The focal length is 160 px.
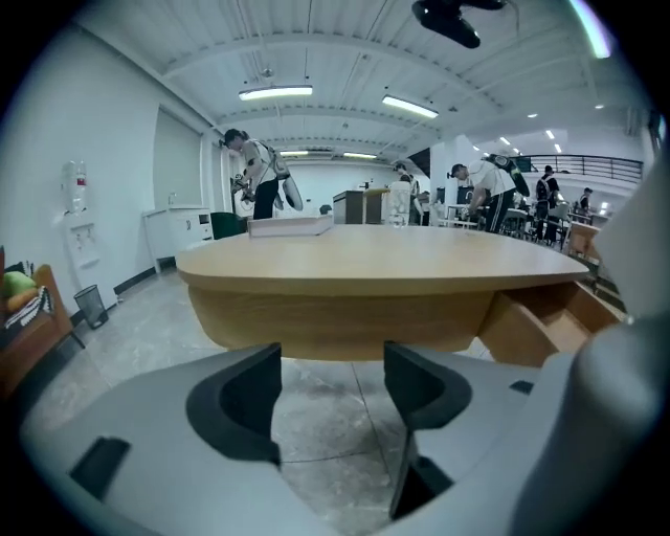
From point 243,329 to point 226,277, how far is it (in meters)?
0.07

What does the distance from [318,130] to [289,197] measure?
11.112 feet

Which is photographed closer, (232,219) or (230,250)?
(230,250)

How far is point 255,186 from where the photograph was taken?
1.37 metres

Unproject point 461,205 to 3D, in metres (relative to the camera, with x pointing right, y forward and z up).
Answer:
(2.735, 2.706, 1.314)

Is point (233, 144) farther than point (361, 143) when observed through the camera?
No

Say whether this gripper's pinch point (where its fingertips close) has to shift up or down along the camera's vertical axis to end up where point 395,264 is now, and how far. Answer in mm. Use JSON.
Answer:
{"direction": "up", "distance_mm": 56}

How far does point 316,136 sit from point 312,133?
0.23m

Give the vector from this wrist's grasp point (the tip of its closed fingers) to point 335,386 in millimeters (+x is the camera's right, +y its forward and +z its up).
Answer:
(0, 312, -319)

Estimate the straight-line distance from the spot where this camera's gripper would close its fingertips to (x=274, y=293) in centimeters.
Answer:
6.7

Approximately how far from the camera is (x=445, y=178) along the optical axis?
331.8cm

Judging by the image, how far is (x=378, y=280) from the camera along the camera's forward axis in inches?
4.28

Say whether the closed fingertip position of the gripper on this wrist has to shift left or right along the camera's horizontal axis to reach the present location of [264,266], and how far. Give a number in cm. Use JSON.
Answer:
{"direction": "left", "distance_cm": 7.1}

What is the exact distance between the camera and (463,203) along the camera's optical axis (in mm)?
2906

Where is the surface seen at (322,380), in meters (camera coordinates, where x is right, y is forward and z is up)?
(-0.032, 0.443, -0.364)

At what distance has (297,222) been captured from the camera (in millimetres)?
305

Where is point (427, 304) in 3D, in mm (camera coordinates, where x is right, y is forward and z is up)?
(82, 124, -32)

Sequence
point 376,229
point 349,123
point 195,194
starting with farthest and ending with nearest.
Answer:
point 349,123 → point 195,194 → point 376,229

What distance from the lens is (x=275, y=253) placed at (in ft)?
0.59

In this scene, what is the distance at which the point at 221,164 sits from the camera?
316.3cm

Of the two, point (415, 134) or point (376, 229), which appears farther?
point (415, 134)

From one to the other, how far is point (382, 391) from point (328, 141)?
555.0 cm

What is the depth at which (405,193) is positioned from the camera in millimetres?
445

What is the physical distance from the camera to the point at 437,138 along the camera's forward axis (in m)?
3.11

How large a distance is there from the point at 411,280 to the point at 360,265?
0.148 ft

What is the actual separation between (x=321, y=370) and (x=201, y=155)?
4.29 m

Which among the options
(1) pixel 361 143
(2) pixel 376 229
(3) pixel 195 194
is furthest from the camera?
(1) pixel 361 143
